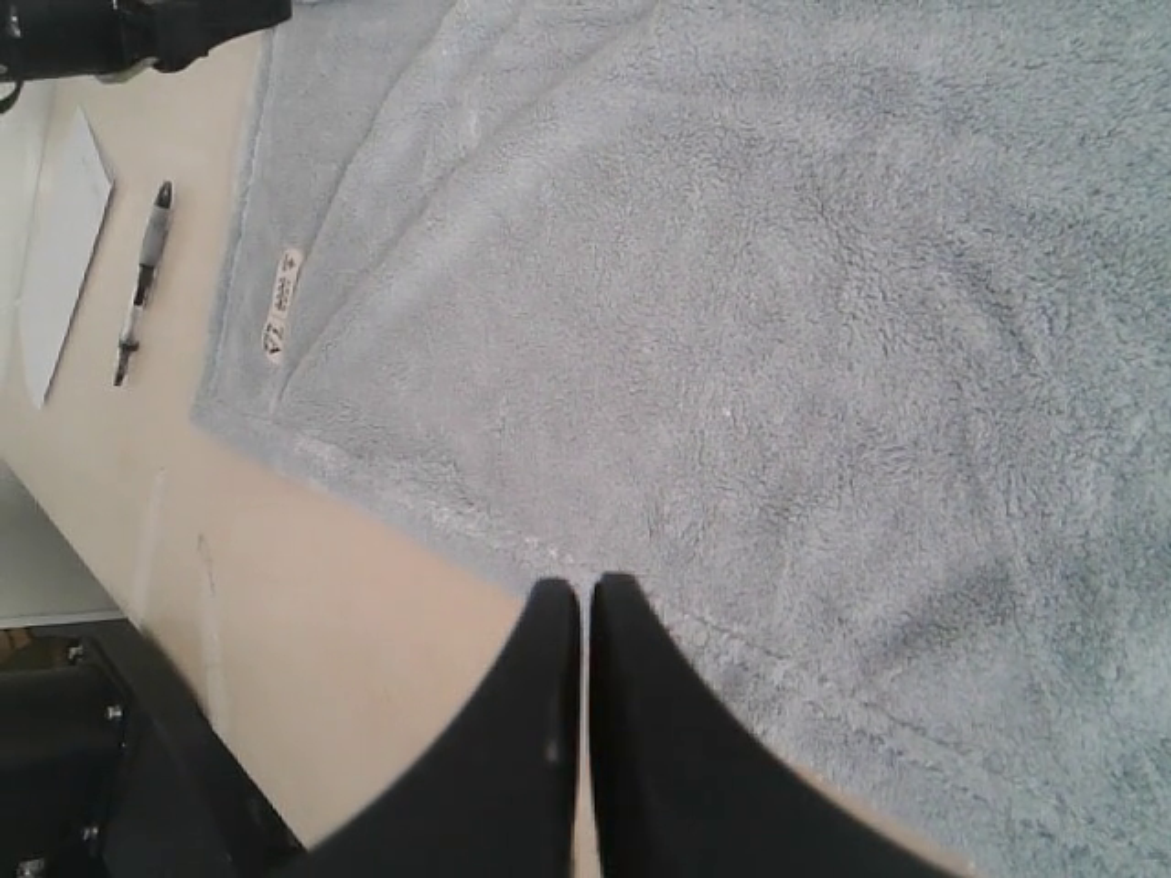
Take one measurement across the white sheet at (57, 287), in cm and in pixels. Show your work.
Actual size ≈ 22.1 cm
Opposite edges: (35, 404), (88, 124)
Apparent size = √((88 − 35)² + (404 − 124)²) = 285 px
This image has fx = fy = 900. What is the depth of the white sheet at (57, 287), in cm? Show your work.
Depth = focal length × actual size ÷ apparent size = 900 × 22.1 ÷ 285 = 69.8 cm
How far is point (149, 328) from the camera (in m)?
0.57
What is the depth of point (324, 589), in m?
0.38
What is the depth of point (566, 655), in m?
0.10
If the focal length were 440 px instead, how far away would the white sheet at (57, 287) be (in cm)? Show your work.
Depth = focal length × actual size ÷ apparent size = 440 × 22.1 ÷ 285 = 34.1 cm
